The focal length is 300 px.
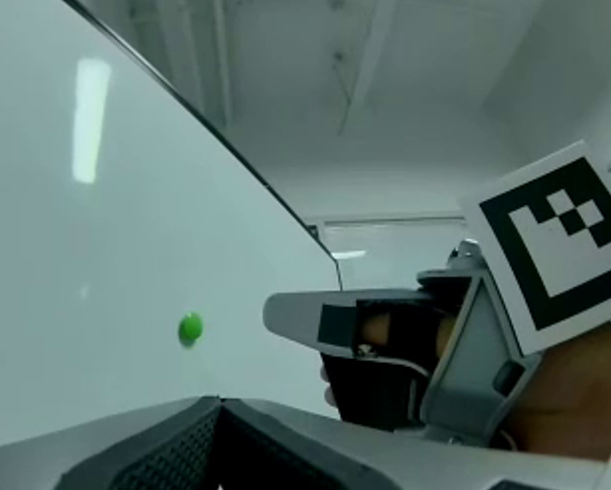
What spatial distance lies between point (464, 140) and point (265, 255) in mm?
3155

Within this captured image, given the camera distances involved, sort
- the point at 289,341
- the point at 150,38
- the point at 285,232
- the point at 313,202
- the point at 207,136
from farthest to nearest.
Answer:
the point at 313,202
the point at 150,38
the point at 285,232
the point at 289,341
the point at 207,136

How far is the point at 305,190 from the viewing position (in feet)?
8.291

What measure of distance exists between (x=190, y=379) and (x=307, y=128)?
110.12 inches

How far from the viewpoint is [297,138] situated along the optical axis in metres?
2.722

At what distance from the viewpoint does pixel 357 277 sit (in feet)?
7.586

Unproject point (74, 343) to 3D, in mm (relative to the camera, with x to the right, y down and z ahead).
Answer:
(-164, 75, 170)

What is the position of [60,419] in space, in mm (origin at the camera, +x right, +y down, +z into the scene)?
(-158, 123, 141)

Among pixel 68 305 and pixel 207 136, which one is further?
pixel 207 136

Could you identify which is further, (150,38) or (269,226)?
(150,38)

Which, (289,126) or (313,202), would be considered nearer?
(313,202)

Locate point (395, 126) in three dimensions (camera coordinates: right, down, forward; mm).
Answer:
(903, -1138, 2921)

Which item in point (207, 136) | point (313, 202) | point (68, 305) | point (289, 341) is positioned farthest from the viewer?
point (313, 202)

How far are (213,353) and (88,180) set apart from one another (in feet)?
0.781

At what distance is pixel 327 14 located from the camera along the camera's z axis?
6.650ft

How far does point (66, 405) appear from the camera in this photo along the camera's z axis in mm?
149

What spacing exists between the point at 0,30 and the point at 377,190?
2634mm

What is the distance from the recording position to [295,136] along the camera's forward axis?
273.1cm

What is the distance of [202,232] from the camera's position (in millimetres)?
375

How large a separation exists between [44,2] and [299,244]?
690 mm

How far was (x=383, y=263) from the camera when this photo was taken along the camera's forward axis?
2.384 metres

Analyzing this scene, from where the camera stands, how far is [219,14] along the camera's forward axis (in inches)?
64.94

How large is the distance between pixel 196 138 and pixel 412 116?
309.4 centimetres
